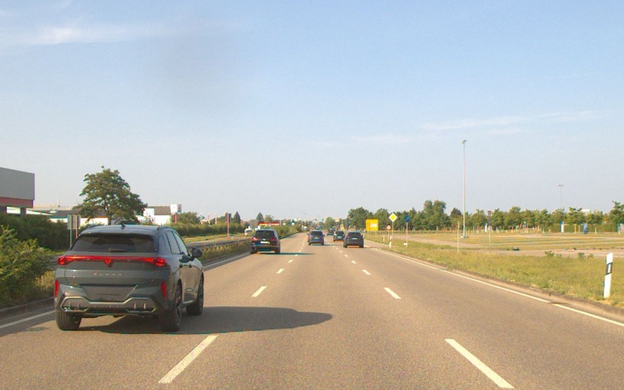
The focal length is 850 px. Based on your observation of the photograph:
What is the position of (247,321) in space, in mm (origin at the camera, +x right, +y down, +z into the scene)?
(-1122, 2094, 14699)

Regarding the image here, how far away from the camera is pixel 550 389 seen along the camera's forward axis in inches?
332

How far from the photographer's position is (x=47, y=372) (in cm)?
933

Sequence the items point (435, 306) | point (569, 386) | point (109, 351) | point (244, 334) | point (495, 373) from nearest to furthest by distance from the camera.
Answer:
1. point (569, 386)
2. point (495, 373)
3. point (109, 351)
4. point (244, 334)
5. point (435, 306)

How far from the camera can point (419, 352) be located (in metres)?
11.0

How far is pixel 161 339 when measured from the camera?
1203 cm

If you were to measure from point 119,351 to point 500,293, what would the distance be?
13.6 meters

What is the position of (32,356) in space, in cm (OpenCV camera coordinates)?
(-362, 200, 1109)

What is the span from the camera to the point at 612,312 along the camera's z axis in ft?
55.9

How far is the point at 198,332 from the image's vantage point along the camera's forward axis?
13.1m

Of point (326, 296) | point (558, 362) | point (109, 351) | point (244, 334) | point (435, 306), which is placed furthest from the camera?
point (326, 296)

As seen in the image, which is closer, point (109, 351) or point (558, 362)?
point (558, 362)

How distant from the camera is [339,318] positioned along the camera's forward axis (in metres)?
15.4

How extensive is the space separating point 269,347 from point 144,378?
8.86 ft

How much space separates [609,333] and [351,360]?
531cm

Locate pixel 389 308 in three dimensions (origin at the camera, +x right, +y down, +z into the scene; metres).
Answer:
(1.60, 2.24, 17.49)

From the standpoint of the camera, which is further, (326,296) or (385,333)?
(326,296)

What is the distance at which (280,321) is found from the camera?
14797 mm

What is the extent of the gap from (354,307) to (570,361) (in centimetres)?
751

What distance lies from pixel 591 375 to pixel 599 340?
306 centimetres

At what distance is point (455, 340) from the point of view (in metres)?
12.4

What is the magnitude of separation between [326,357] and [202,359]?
1526 millimetres

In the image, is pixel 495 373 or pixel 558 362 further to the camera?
pixel 558 362
